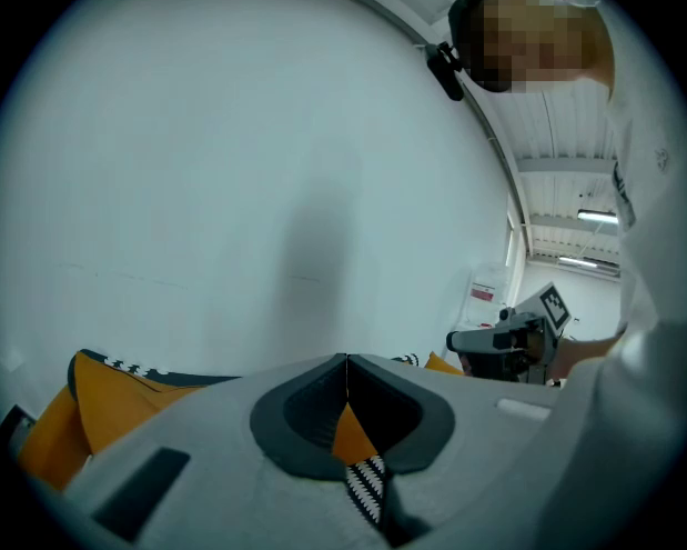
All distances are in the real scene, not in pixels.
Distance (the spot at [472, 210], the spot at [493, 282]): 21.8 inches
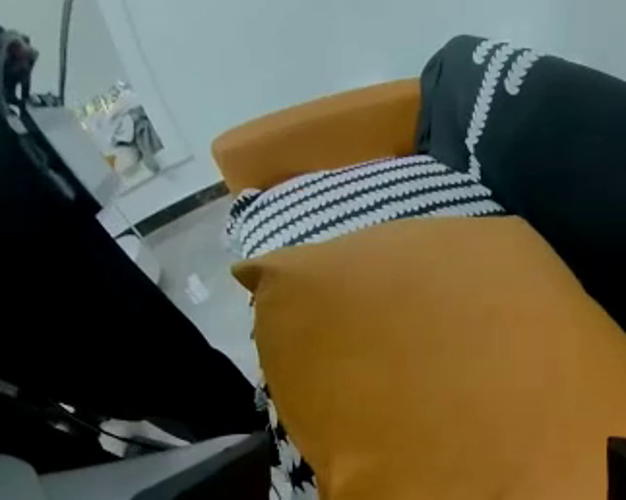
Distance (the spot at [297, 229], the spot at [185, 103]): 47.0 inches
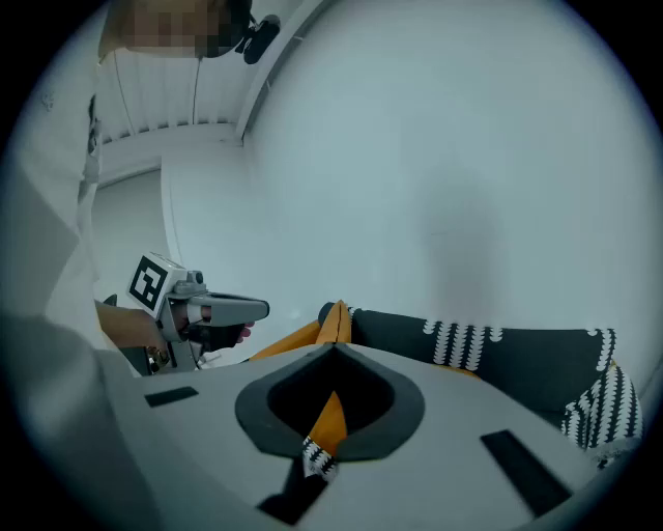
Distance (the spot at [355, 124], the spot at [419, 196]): 18.5 inches
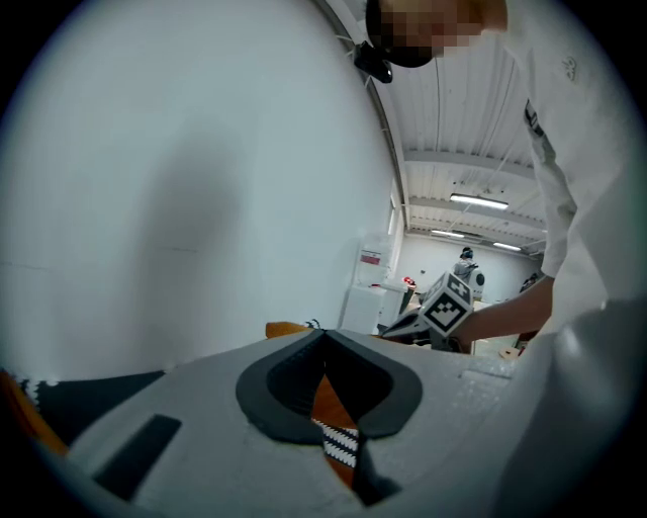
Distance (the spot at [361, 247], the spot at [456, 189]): 122.3 inches
